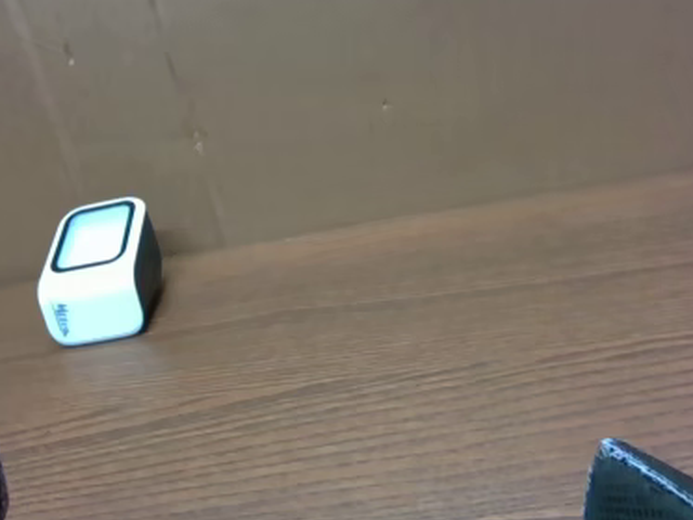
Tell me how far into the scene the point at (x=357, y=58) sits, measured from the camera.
57.0 centimetres
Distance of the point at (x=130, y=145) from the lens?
61.2 centimetres
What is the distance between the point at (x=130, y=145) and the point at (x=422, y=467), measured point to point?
44.9 centimetres
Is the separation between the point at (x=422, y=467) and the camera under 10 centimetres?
no
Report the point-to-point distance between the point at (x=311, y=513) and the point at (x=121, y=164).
44.2 centimetres
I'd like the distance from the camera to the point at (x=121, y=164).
62.2 centimetres
